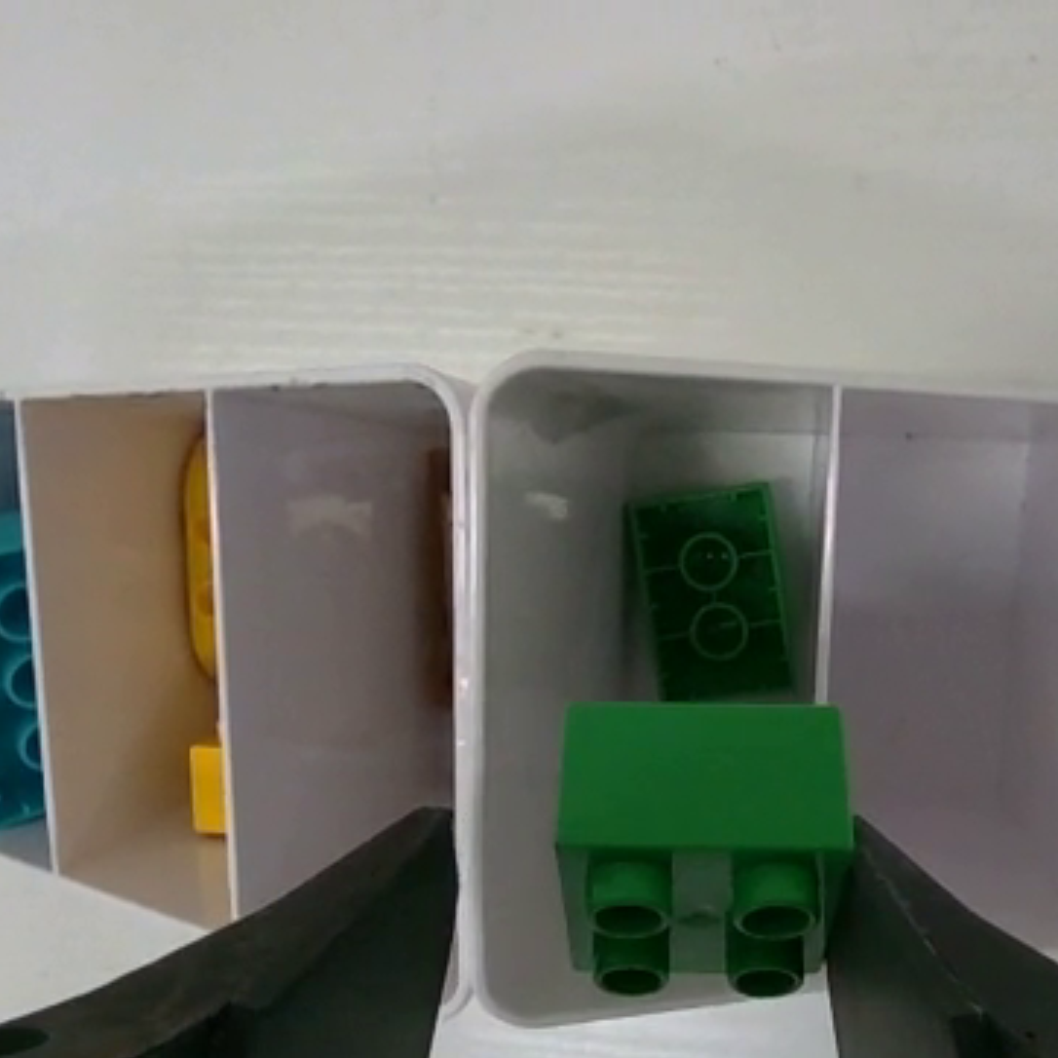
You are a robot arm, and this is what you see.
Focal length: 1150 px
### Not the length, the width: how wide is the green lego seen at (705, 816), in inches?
That'd be about 1.3 in.

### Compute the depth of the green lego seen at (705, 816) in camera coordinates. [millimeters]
The green lego seen at (705, 816) sits about 130 mm away.

